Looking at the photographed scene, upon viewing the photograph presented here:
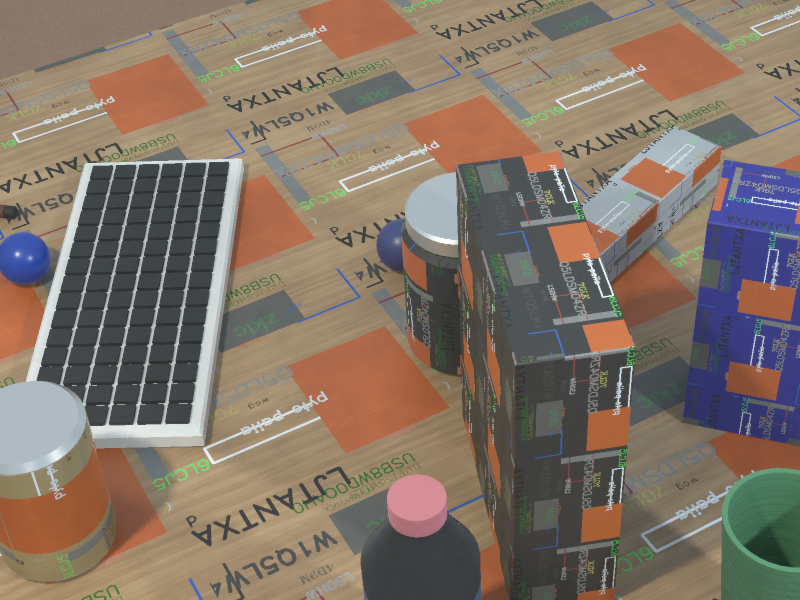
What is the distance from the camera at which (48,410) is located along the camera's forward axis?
873 mm

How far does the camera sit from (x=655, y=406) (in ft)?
3.284

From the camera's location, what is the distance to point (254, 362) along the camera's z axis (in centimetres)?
105.0

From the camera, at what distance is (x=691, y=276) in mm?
1094

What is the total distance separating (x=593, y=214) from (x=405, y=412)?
0.703 ft

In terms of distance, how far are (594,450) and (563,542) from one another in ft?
0.254

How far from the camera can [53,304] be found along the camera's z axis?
3.555ft

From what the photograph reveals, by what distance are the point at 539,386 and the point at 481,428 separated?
0.165 meters

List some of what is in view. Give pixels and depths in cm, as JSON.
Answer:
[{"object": "can", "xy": [50, 484], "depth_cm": 85.7}, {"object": "ball", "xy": [24, 258], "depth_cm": 109.5}]

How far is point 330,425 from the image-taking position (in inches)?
39.46

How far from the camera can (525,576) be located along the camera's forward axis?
857mm

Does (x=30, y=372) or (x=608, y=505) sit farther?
(x=30, y=372)

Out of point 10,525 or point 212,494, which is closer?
point 10,525

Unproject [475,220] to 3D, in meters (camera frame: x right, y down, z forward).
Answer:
(0.042, -0.044, 0.818)

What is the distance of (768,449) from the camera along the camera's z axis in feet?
3.178

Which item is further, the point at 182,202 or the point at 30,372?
the point at 182,202

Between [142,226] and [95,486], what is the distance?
0.982 feet

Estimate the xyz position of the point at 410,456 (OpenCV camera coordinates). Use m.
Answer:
(0.007, 0.104, 0.979)
